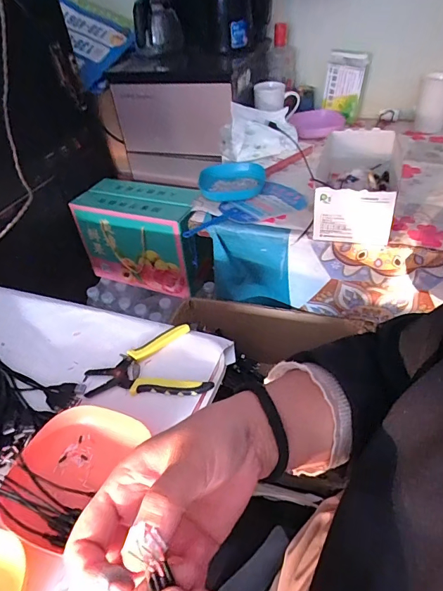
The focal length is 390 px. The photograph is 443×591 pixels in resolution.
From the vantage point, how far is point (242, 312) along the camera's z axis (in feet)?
2.775

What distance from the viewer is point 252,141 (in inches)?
33.98

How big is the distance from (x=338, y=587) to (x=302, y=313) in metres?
0.598

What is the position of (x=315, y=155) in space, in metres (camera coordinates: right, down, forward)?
(0.218, -0.324, 0.912)

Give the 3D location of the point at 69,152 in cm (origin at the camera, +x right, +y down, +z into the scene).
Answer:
(-37.8, -35.7, 98.2)

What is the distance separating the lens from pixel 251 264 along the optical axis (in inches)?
31.24

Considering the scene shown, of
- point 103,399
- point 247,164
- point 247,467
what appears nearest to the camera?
point 247,467

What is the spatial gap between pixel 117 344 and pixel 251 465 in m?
0.349

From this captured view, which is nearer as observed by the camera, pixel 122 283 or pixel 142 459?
pixel 142 459

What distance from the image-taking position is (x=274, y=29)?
959 mm

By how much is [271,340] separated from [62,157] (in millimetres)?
678

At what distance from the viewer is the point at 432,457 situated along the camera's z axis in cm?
21.9

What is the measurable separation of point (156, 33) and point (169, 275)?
0.567 metres

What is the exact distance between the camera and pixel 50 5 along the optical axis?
0.816 meters

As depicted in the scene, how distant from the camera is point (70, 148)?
3.227 feet

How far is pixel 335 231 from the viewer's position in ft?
2.134

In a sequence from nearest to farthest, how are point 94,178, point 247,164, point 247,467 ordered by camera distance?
point 247,467 → point 247,164 → point 94,178

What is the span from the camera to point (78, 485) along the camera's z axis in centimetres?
41.1

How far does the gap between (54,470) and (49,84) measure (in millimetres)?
835

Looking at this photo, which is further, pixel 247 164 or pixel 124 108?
pixel 124 108

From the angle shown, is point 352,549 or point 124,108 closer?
point 352,549

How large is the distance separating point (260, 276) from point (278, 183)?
7.73 inches

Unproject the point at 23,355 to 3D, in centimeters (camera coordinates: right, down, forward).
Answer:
(-28.2, 8.6, 56.0)
